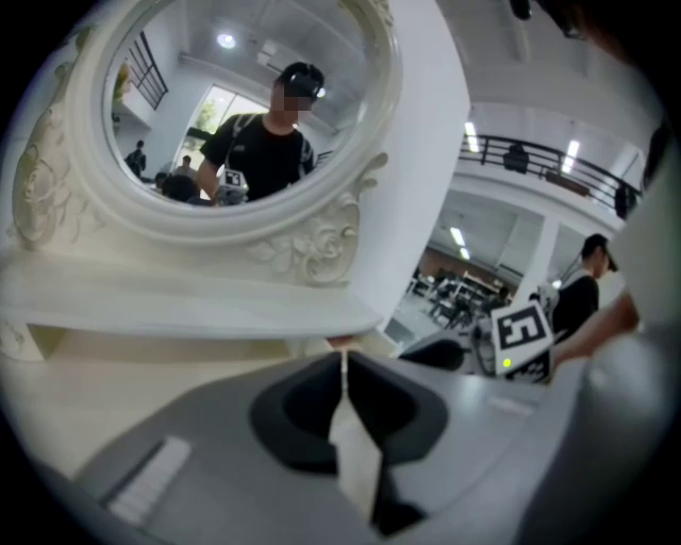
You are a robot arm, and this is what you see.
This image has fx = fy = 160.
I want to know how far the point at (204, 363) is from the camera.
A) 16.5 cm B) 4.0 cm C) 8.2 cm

A) 16.5 cm

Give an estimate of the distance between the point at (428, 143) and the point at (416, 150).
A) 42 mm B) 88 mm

B) 88 mm

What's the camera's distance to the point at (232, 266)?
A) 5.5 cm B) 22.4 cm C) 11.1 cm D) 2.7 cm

B) 22.4 cm

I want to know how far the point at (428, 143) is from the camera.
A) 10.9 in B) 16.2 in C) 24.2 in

B) 16.2 in

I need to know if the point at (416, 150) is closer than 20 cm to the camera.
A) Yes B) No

B) No

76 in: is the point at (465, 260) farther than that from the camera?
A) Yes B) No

A) Yes

